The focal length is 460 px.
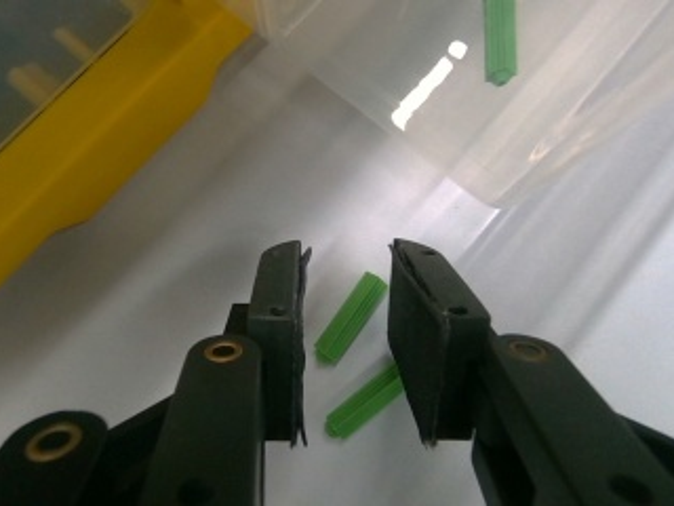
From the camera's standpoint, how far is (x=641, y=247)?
0.124 metres

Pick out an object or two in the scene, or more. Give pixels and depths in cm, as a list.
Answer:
- green wall plug (352, 317): 11.7 cm

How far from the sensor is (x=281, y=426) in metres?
0.076

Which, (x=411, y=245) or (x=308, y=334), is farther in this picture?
(x=308, y=334)

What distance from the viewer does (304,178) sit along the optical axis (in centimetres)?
12.7

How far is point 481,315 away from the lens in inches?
2.91

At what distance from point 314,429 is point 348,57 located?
0.342 ft

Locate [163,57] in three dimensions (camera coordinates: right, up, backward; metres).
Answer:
(-0.043, 0.048, -0.109)

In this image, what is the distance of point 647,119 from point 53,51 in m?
0.156

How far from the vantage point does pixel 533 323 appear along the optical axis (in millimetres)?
119

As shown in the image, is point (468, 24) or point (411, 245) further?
point (468, 24)

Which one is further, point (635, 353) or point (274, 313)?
point (635, 353)

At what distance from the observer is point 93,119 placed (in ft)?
0.344

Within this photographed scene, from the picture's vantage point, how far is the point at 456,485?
11.0cm

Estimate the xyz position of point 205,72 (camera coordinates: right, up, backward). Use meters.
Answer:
(-0.036, 0.049, -0.122)

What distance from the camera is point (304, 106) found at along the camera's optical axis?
0.132 meters

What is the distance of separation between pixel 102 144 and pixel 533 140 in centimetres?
11.4

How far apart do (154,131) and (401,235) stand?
72 mm
